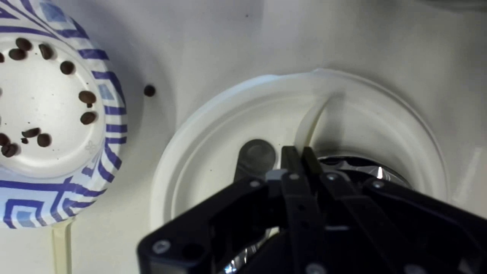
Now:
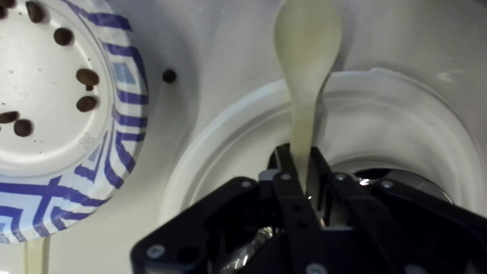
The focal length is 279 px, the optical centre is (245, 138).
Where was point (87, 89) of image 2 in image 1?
[88, 106]
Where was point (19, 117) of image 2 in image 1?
[41, 132]
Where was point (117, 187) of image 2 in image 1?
[109, 181]
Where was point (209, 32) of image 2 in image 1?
[178, 53]
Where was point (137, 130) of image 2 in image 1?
[119, 135]
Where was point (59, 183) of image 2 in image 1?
[70, 181]
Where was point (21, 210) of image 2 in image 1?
[43, 202]
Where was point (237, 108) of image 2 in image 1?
[202, 112]
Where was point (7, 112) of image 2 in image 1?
[31, 128]
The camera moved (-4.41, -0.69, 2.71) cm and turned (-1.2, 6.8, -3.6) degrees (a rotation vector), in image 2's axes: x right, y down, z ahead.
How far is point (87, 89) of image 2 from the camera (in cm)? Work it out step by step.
In image 1: (88, 106)
Lens distortion: small
Without the rotation = (88, 106) rotated by (1.2, -6.8, 3.6) degrees = (43, 86)
Shift in x = 43 - 87 = -44 px
Pixels from centre = 43 - 245 = -202 px
Depth = (focal length * move right - pixels from centre * move ahead) / shift = (279 * (-4.41) - (-202) * 2.71) / (-44) = (-1230.39 - (-547.42)) / (-44) = -682.97 / (-44) = 15.5 cm
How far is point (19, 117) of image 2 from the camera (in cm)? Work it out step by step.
In image 1: (41, 132)
Lens distortion: small
Without the rotation = (41, 132) rotated by (1.2, -6.8, 3.6) degrees = (-14, 110)
Shift in x = -14 - 19 = -33 px
Pixels from centre = -14 - 245 = -259 px
Depth = (focal length * move right - pixels from centre * move ahead) / shift = (279 * (-4.41) - (-259) * 2.71) / (-33) = (-1230.39 - (-701.89)) / (-33) = -528.5 / (-33) = 16.0 cm
